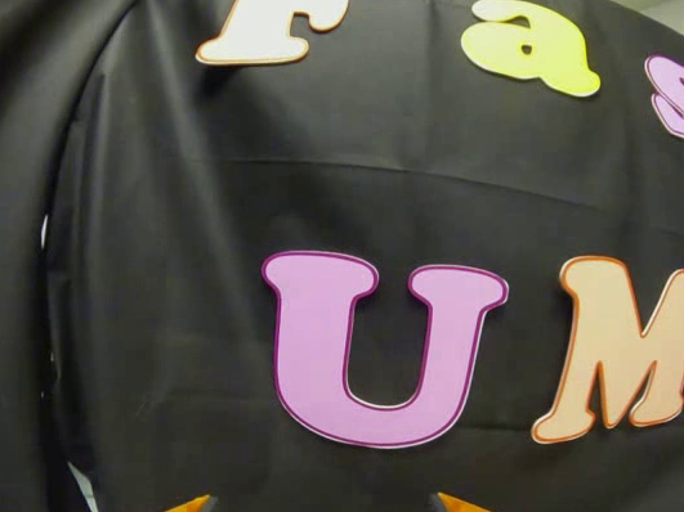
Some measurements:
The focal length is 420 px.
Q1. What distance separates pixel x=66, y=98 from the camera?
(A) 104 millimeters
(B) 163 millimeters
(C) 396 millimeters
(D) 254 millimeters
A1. C

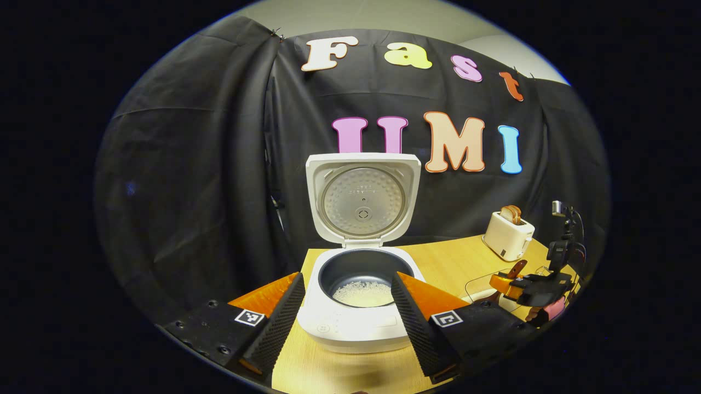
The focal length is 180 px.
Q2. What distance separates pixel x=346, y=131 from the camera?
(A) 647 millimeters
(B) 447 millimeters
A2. A

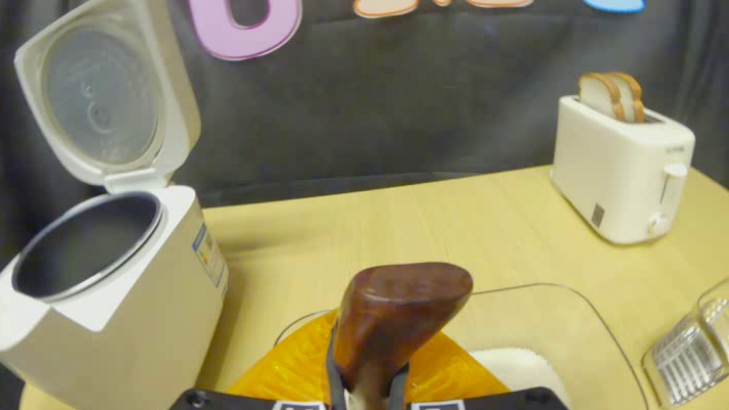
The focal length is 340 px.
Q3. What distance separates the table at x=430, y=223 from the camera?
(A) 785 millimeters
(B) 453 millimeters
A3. B

